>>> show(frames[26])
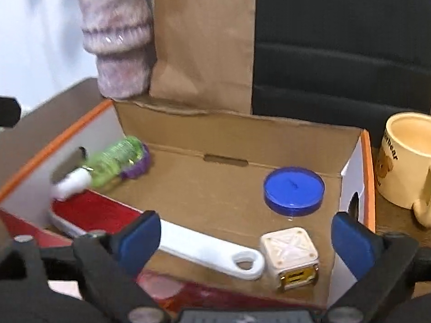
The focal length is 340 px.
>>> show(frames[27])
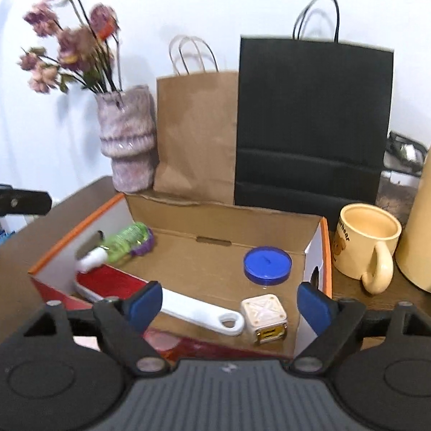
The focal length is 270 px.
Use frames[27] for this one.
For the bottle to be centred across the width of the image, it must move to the right.
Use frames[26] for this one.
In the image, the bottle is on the left.
